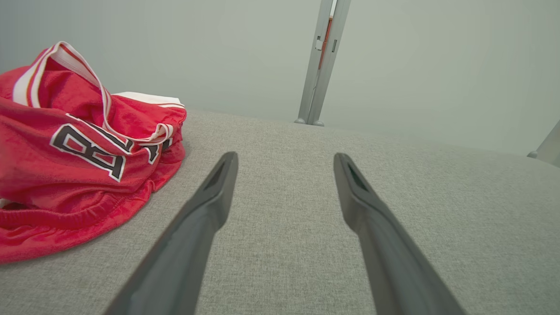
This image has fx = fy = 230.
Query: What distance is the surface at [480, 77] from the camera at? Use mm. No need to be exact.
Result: 733 millimeters.
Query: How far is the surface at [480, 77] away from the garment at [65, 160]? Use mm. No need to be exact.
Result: 1034 millimeters.
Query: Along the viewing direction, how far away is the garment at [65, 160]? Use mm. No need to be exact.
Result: 191 millimeters.
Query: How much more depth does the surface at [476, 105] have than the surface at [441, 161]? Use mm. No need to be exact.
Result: 385 millimeters.
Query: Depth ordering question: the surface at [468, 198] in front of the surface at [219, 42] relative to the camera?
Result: Yes.
